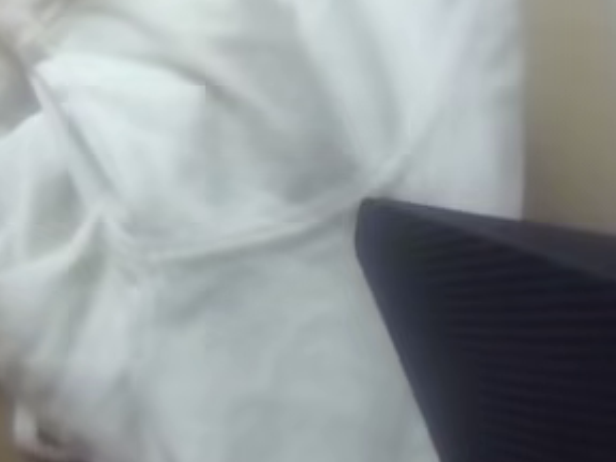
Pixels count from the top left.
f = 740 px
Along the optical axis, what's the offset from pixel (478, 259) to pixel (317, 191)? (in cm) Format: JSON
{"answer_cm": 10.1}

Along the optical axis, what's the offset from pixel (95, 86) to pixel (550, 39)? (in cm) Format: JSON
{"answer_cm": 26.9}

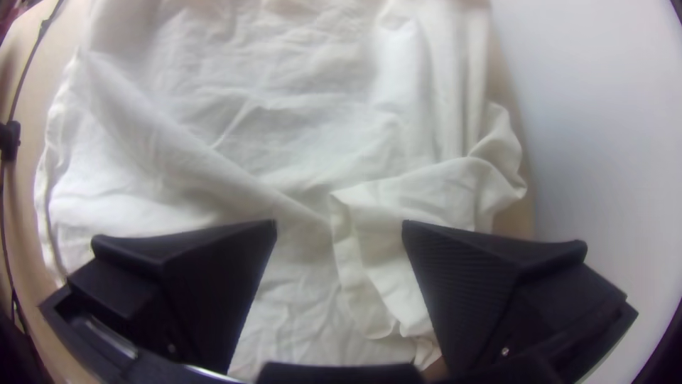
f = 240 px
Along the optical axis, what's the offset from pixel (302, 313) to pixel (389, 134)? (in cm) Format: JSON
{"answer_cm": 4.2}

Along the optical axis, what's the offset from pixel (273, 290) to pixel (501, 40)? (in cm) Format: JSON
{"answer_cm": 36.1}

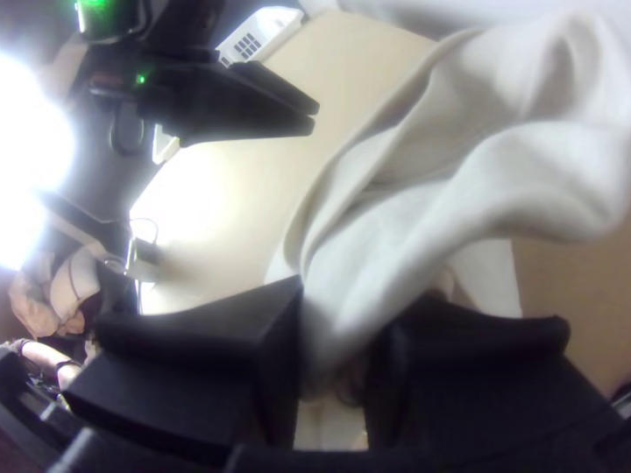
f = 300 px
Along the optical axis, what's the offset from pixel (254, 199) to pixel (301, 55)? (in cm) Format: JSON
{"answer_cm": 8.3}

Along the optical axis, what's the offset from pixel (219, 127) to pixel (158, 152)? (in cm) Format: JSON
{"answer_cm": 53.5}

